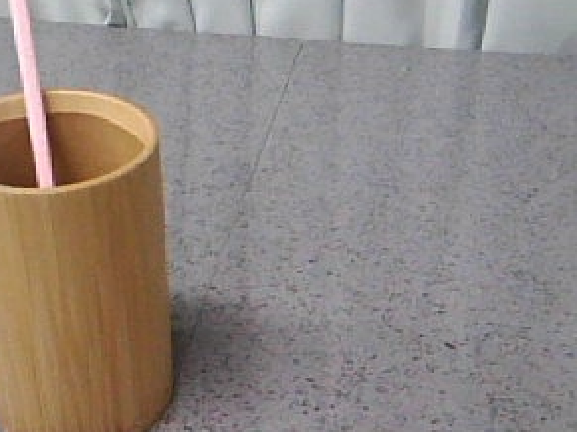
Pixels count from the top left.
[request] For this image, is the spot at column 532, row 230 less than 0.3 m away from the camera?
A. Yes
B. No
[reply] B.
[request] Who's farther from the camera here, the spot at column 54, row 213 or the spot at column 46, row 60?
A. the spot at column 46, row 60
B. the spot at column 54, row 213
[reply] A.
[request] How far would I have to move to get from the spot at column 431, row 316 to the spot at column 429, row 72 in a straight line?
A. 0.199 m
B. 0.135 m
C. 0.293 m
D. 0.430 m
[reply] C.
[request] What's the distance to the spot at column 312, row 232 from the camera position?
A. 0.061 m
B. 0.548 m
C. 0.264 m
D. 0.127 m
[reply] B.
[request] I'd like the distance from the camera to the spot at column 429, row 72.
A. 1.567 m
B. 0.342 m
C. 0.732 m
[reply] C.
